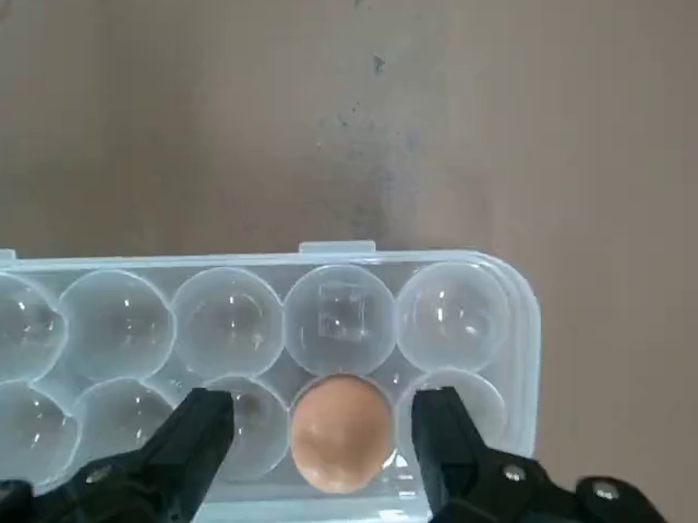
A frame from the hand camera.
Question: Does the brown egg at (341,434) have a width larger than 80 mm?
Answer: No.

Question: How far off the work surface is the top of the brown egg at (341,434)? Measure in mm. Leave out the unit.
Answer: 52

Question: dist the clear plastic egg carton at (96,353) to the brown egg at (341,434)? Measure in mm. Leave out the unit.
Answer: 114

